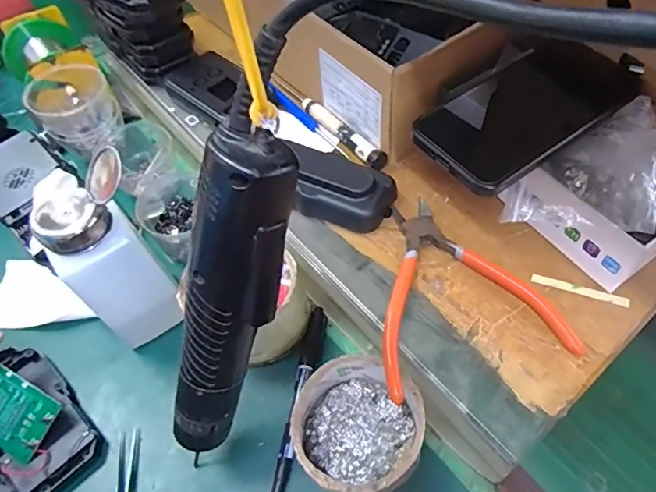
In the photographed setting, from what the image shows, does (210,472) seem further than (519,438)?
Yes

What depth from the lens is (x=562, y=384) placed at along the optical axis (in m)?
0.290

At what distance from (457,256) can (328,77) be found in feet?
0.577

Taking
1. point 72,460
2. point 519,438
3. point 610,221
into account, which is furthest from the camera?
point 72,460

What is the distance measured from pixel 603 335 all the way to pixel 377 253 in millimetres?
160

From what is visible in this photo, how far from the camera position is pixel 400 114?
1.211 ft

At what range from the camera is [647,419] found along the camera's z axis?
0.376 meters

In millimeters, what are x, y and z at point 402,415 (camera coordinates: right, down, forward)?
(52, 116, 335)

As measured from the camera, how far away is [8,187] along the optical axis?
15.42 inches

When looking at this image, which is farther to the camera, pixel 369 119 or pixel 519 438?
pixel 369 119

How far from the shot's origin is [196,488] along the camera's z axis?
337 millimetres

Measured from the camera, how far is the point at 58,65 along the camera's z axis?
18.56 inches

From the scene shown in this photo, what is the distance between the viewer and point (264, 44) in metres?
0.184

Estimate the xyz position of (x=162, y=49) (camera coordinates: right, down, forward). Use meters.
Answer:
(-0.139, -0.168, 0.453)

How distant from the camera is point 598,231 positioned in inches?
12.37

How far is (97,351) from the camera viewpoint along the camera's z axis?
1.305ft

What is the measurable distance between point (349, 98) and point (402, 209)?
98 millimetres

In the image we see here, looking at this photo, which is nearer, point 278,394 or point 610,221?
point 610,221

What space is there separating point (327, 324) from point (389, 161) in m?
0.139

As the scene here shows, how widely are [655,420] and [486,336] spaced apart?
19.3cm

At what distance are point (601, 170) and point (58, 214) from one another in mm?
343

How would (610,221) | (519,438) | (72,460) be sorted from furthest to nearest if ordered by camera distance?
(72,460) → (610,221) → (519,438)

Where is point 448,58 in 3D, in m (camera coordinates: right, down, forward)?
(0.088, -0.135, 0.356)
